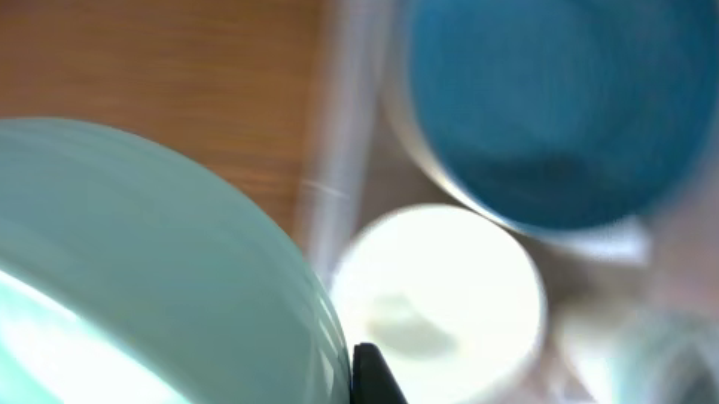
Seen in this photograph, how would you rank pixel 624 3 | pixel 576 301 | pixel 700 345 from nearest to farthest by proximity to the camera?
pixel 700 345
pixel 624 3
pixel 576 301

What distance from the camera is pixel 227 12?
0.317m

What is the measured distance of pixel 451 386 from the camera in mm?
317

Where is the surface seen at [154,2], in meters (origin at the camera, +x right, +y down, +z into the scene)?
(-0.135, -0.131, 0.313)

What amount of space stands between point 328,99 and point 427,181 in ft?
0.289

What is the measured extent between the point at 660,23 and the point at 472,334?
0.225 meters

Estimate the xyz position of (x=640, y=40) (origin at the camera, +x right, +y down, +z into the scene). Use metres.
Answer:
(0.175, -0.100, 0.300)

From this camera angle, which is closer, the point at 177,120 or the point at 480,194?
the point at 480,194

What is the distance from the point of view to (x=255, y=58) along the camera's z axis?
32.0 cm

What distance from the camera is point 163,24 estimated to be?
314mm

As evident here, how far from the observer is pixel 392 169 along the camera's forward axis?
1.090 feet

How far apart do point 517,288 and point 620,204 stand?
0.250ft

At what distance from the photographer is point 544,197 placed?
11.50 inches

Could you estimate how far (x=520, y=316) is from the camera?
0.294 metres

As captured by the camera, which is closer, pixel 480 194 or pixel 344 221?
pixel 480 194

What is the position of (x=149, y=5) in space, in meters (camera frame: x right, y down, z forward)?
(-0.138, -0.129, 0.313)

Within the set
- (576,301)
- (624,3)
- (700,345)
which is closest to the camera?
(700,345)

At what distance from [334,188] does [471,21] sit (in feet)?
0.456

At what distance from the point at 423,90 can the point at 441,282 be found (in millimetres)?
124

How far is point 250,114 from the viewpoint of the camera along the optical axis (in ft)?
1.057

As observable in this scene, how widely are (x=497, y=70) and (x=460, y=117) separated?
3.9 centimetres

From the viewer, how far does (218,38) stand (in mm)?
318
